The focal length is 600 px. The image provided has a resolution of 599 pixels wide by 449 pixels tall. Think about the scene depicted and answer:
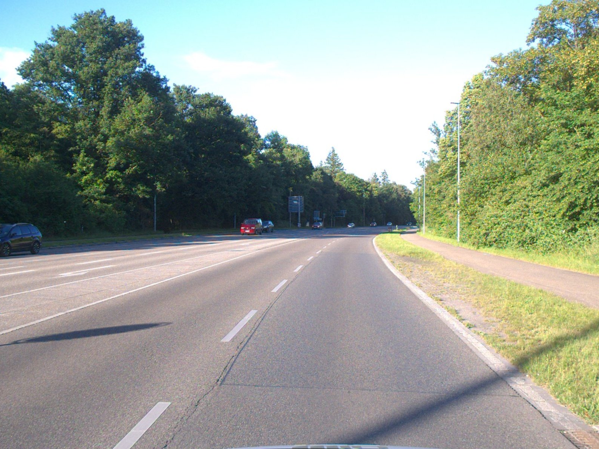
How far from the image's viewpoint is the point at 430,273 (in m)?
20.7

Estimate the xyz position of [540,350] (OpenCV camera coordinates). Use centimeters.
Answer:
(302, 150, 755)

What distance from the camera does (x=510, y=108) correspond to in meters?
41.5

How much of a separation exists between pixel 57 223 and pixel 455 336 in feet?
155

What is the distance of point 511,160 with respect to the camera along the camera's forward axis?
38643mm

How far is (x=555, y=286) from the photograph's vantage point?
15576 millimetres

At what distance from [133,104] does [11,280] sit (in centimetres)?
4624

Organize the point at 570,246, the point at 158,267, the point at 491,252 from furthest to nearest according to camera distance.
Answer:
the point at 491,252
the point at 570,246
the point at 158,267

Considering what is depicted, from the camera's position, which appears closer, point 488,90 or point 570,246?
point 570,246

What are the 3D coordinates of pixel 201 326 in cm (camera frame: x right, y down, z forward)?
(-151, 150, 936)

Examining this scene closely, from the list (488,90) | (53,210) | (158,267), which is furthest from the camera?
(53,210)

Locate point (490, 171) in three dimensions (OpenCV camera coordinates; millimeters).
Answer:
(12176, -3216, 38221)

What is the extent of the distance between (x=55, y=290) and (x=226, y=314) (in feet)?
17.6

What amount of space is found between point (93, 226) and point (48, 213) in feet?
24.6

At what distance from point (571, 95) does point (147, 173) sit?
55.8m

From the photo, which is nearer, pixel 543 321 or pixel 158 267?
pixel 543 321

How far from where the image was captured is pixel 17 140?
58770 millimetres

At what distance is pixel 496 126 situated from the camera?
43696mm

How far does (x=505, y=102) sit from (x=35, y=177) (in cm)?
3631

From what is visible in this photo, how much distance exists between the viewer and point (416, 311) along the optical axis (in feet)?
37.1

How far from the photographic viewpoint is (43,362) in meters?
6.82

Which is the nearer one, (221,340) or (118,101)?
(221,340)

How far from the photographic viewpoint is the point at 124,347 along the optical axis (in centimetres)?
764
